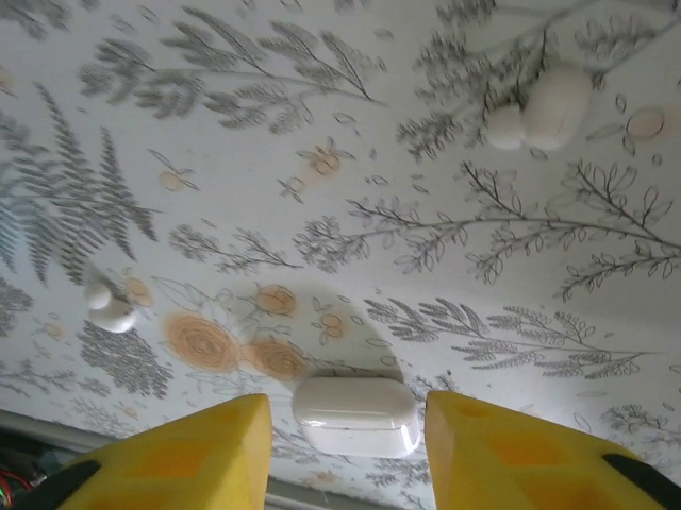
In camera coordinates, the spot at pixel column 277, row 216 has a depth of 0.161 m.
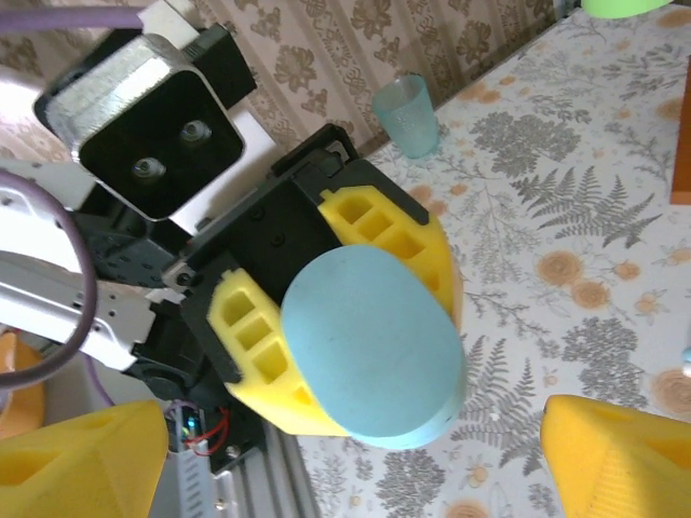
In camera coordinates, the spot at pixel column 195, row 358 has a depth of 0.433 m.
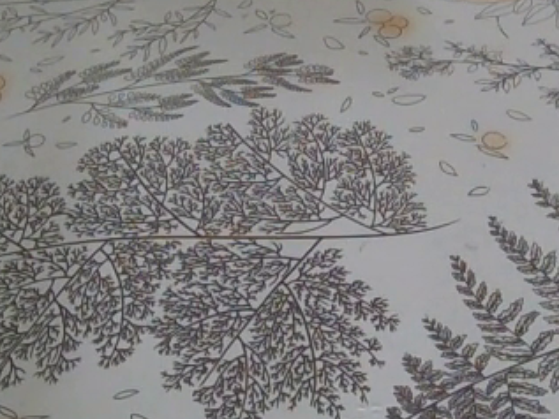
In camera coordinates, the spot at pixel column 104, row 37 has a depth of 0.260 m.
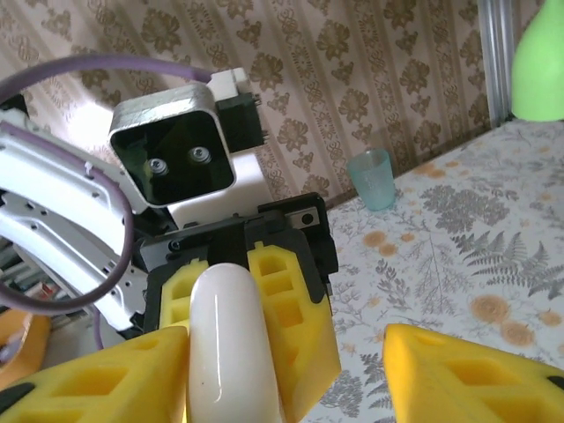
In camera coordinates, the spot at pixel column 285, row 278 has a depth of 0.134 m.
